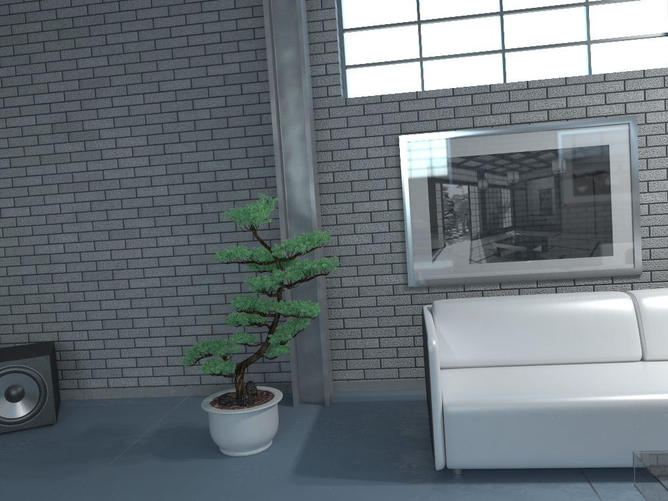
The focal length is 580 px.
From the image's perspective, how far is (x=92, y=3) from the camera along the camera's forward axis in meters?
4.05

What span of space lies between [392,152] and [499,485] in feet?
7.11

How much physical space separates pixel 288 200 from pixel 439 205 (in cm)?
100

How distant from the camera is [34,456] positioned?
3.24 metres

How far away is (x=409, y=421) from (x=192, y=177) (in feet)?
7.18

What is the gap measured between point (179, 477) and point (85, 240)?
208 centimetres

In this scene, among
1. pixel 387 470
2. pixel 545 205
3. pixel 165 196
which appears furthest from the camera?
pixel 165 196

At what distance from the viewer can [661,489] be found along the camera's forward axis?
2057mm

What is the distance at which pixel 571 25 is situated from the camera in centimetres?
385

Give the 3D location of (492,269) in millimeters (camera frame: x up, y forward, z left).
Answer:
(-127, 3823, -1045)

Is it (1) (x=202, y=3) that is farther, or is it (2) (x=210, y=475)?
(1) (x=202, y=3)

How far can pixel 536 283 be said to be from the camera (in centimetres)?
381

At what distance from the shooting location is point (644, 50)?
381 centimetres

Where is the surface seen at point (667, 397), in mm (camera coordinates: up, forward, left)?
(-621, 2443, -1407)

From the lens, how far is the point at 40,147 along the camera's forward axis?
4175 millimetres

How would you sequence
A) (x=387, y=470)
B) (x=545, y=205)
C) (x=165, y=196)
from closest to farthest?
(x=387, y=470), (x=545, y=205), (x=165, y=196)

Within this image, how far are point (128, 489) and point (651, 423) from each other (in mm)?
2373

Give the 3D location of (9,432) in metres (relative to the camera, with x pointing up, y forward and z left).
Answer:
(-1.15, 3.66, 2.05)

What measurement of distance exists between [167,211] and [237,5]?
1492 millimetres

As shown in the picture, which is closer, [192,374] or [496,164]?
[496,164]

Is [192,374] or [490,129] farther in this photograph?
[192,374]

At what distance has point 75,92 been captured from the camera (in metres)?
4.11

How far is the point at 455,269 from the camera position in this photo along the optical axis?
12.6 feet
